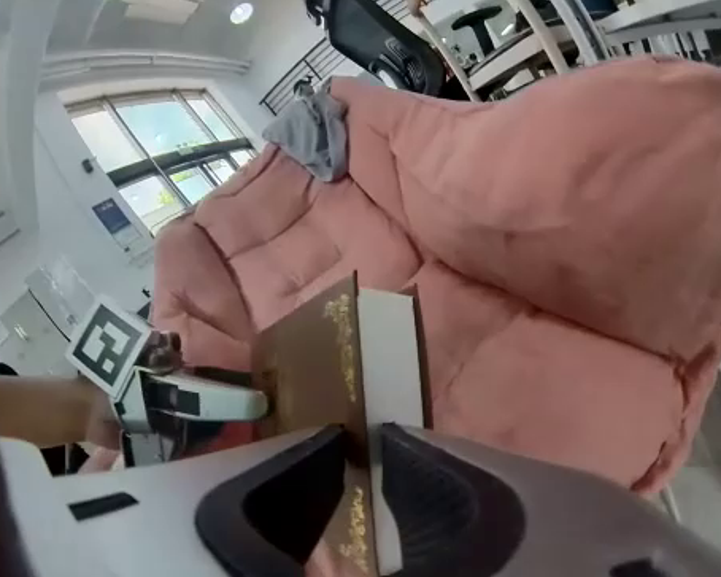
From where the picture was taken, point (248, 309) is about 47.3 centimeters away.
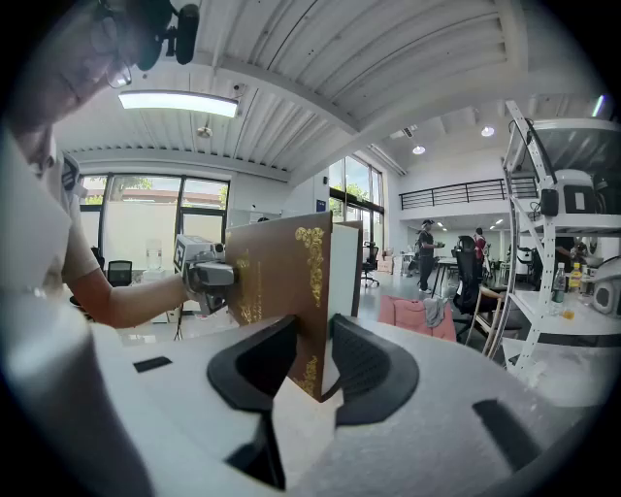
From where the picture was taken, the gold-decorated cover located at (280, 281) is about 11.8 centimeters away.
